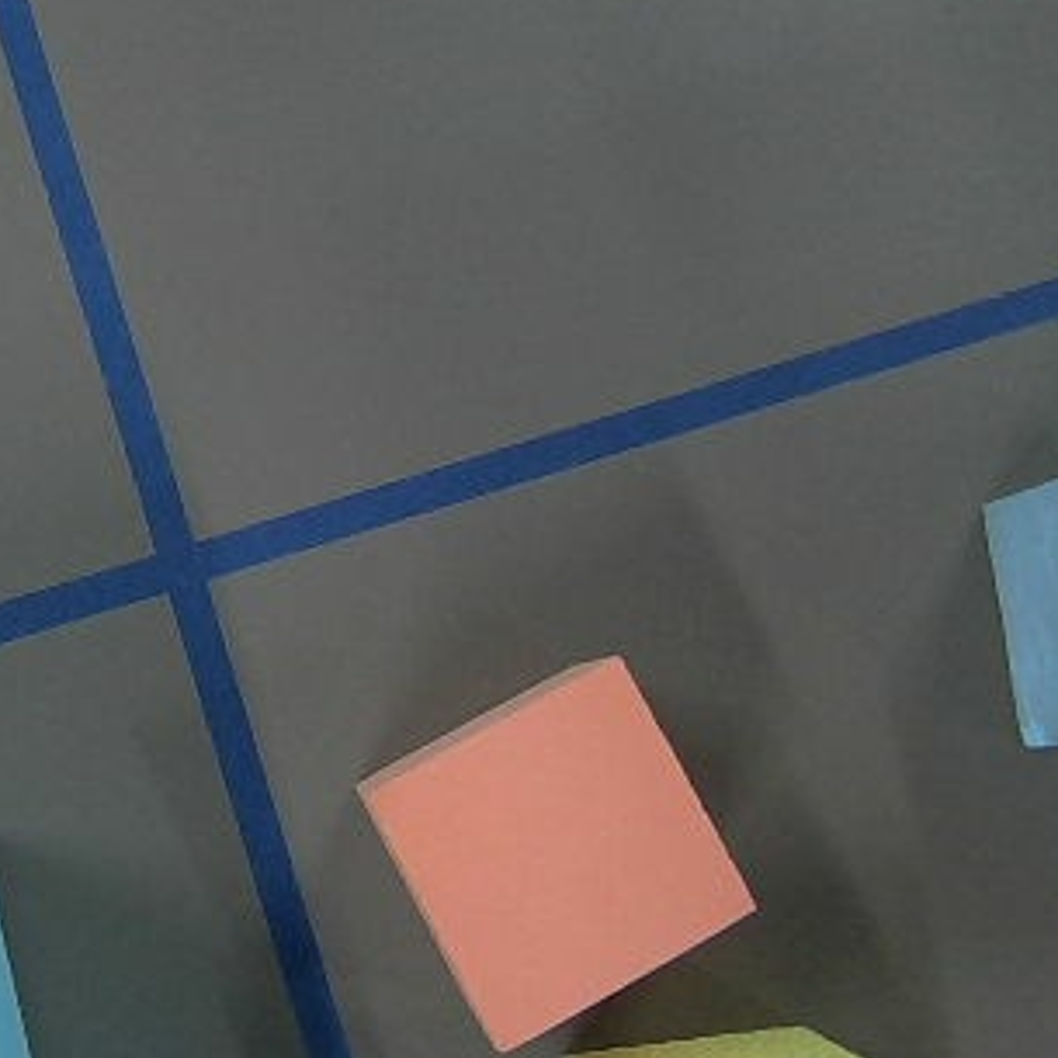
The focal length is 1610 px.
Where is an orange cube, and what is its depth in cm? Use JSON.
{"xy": [549, 834], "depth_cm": 33.7}
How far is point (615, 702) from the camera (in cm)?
34.1
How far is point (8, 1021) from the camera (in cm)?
36.3
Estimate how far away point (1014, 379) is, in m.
0.414
